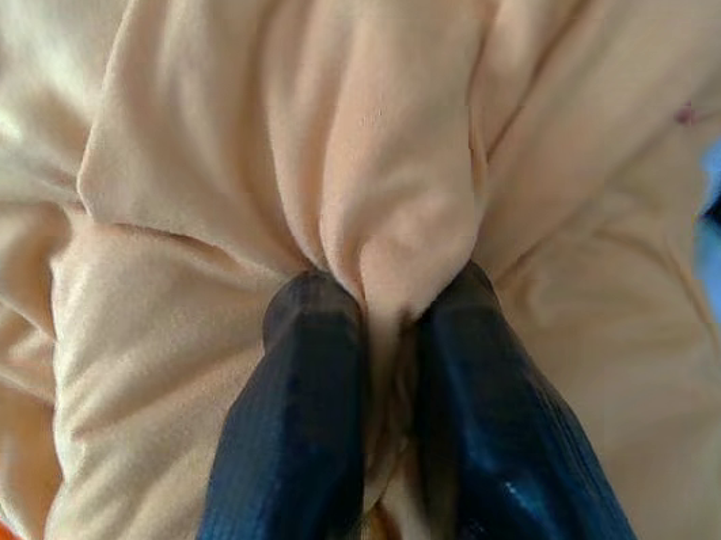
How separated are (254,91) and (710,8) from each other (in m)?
0.070

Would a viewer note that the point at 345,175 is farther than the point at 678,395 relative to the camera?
No

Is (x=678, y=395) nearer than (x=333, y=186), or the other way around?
(x=333, y=186)

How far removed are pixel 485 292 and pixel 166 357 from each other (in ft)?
0.180

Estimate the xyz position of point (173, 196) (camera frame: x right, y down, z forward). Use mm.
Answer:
(-31, -12, 91)

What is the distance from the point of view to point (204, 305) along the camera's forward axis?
94mm

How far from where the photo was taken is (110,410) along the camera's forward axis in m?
0.095

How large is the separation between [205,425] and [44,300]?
48mm

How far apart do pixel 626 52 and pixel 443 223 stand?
42 mm

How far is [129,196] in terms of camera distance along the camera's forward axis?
0.091m

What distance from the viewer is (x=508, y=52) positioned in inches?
3.13

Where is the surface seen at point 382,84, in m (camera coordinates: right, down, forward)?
(0.003, -0.026, 0.076)

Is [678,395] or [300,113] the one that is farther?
[678,395]

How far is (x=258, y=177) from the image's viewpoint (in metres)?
0.090

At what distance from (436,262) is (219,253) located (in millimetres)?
41

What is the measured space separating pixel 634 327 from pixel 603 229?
1.9 centimetres

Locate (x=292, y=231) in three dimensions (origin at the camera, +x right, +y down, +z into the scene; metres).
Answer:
(-0.011, -0.006, 0.089)

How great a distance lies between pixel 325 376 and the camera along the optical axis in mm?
64

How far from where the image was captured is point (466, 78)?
0.077 m

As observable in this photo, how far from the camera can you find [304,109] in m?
0.082

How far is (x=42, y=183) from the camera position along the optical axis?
0.102 m
